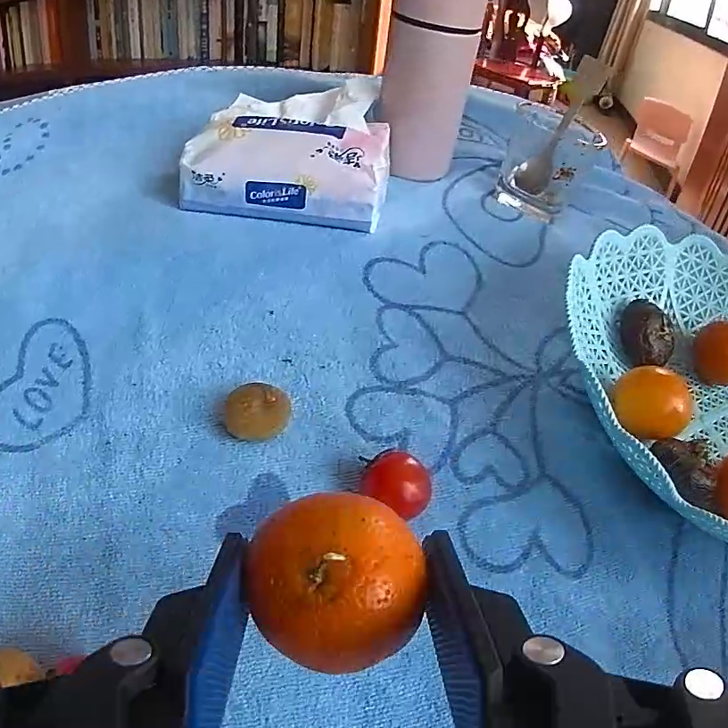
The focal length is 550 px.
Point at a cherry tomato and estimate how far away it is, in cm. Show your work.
Pixel: (398, 480)
Opposite edges: (367, 463), (429, 499)
Span in the image = sqrt((429 - 367)^2 + (499 - 463)^2) = 72 px
True span: about 2.8 cm
Distance = focal length * true span / span in the image = 550 * 2.8 / 72 = 21.4 cm
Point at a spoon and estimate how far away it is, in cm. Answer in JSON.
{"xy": [532, 174], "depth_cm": 36.0}
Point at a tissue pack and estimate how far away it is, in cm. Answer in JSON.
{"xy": [260, 161], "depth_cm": 30.8}
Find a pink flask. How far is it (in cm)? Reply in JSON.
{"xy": [438, 12], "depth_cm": 28.8}
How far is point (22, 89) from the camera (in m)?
1.269
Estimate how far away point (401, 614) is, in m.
0.102
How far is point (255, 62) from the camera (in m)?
1.121
